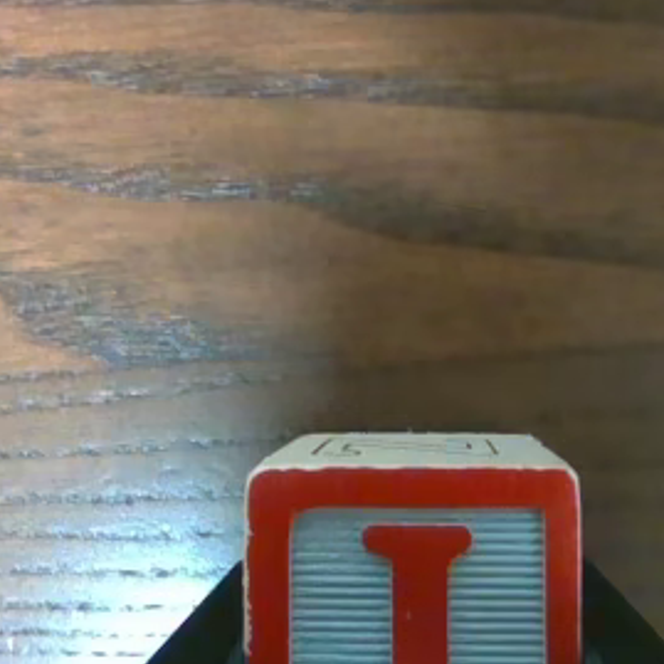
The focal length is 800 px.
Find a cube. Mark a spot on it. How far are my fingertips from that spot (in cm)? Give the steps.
Where the fingertips would meet: pixel (398, 621), depth ≈ 9.5 cm
Cube: pixel (415, 551), depth ≈ 7.1 cm
Forward = object depth - fingertip depth = 7.1 - 9.5 = -2.4 cm
Right of the fingertips ≈ 0.2 cm
Down from the fingertips ≈ -1.5 cm
Distance = √(forward² + right² + down²) = √((-2.4)² + 0.2² + (-1.5)²) = 2.8 cm
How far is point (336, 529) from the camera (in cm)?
7.1
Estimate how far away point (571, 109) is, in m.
0.100
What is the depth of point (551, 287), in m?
0.100
